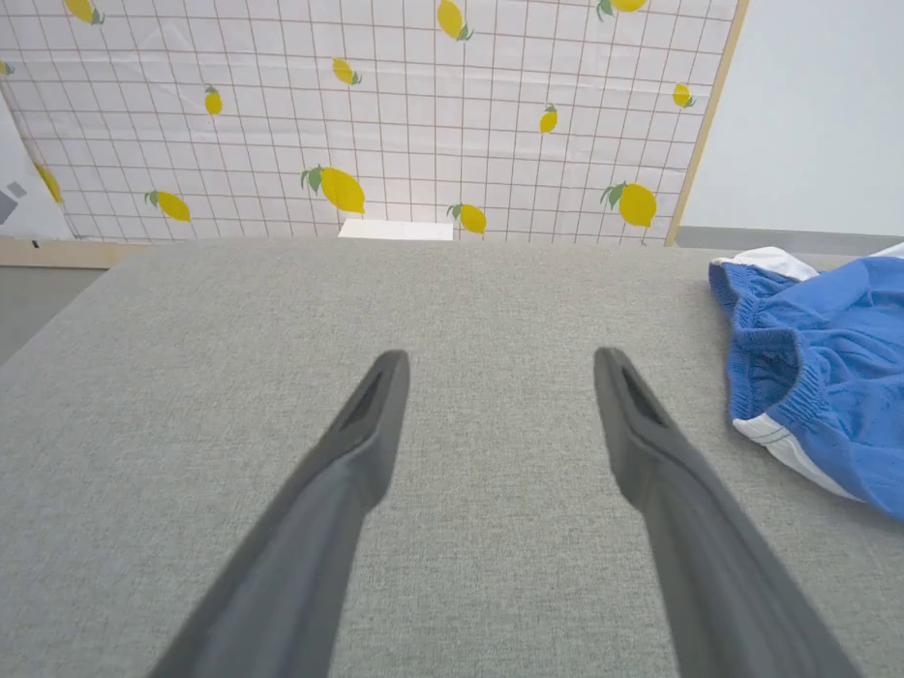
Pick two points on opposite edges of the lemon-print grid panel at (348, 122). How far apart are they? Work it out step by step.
Physical span ≈ 125.8 cm
Edge pixels: (15, 122), (701, 122)
Span in pixels = 701 − 15 = 686 px
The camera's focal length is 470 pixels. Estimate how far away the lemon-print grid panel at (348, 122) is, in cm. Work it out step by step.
Depth = focal length × physical span ÷ span in pixels = 470 × 125.8 ÷ 686 = 86.2 cm
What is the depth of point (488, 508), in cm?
23.6
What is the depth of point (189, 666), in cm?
4.8
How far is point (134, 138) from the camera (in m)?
0.854
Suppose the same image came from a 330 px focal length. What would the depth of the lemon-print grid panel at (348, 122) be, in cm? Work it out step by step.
Depth = focal length × physical span ÷ span in pixels = 330 × 125.8 ÷ 686 = 60.5 cm
